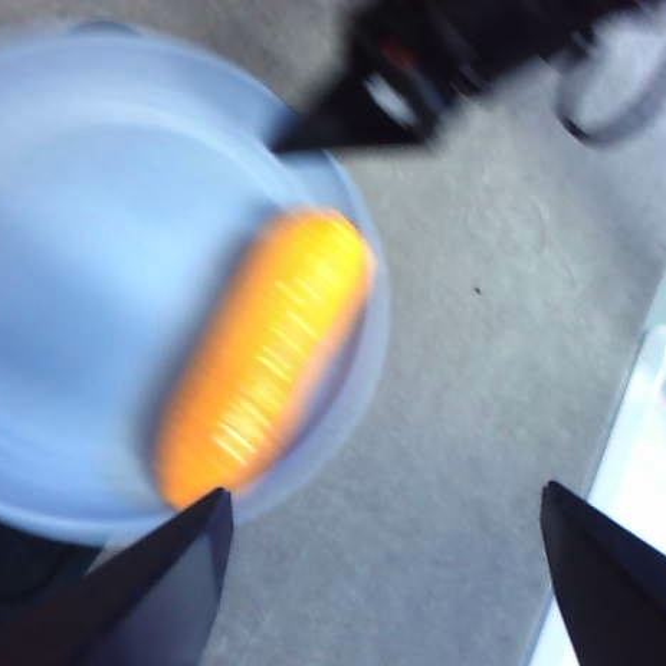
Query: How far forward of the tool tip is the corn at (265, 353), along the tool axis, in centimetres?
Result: 17.2 centimetres
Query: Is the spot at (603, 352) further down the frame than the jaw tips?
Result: no
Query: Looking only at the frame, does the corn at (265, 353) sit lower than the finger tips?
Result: no
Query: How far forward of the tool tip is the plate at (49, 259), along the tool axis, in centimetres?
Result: 17.3 centimetres
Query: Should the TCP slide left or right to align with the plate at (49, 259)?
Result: left
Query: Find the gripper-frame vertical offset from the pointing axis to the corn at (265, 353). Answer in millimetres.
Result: down by 36 millimetres
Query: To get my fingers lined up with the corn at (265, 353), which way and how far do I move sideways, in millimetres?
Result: left by 57 millimetres
